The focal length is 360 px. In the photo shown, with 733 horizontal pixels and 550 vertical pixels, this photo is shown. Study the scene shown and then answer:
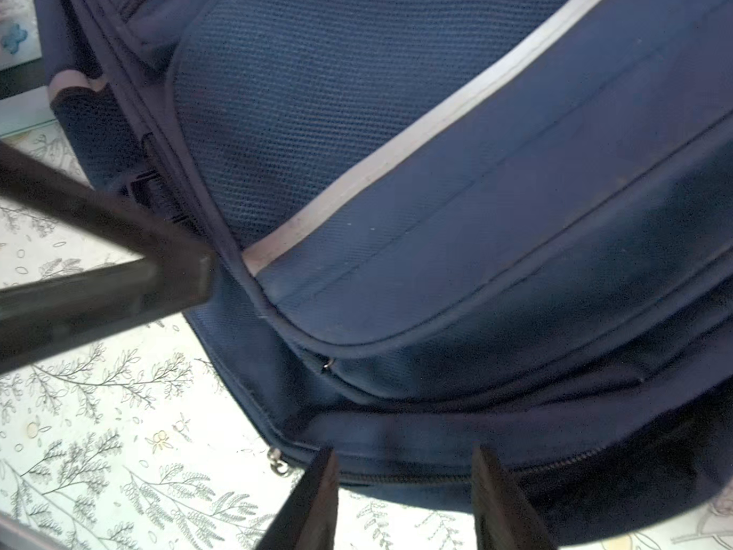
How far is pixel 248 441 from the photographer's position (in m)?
0.21

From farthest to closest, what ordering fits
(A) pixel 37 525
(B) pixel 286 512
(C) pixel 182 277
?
(A) pixel 37 525, (C) pixel 182 277, (B) pixel 286 512

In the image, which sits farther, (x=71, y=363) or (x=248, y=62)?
(x=71, y=363)

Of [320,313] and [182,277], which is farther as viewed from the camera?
[320,313]

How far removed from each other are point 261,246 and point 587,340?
0.12 meters

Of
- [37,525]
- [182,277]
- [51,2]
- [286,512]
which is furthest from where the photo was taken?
[37,525]

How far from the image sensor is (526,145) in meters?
0.10

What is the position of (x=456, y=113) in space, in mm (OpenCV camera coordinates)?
(29, -48, 110)

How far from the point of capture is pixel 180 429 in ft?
0.73

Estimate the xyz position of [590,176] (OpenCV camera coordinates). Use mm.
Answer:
(64, -26, 94)

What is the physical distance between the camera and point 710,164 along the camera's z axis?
9.0 centimetres

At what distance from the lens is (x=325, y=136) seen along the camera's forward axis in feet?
0.40

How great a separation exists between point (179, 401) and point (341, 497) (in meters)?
0.11

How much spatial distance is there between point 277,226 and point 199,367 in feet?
0.44

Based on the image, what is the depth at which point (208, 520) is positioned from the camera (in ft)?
0.69

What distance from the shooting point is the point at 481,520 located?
0.275ft

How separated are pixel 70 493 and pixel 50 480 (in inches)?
0.66

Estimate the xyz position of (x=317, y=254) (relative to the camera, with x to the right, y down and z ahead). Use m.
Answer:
(-0.016, -0.007, 0.123)

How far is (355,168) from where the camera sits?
118 millimetres

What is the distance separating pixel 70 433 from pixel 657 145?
32.9 centimetres

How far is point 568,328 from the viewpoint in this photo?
0.11 meters

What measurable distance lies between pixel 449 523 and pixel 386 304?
123 millimetres

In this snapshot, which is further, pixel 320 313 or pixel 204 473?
pixel 204 473
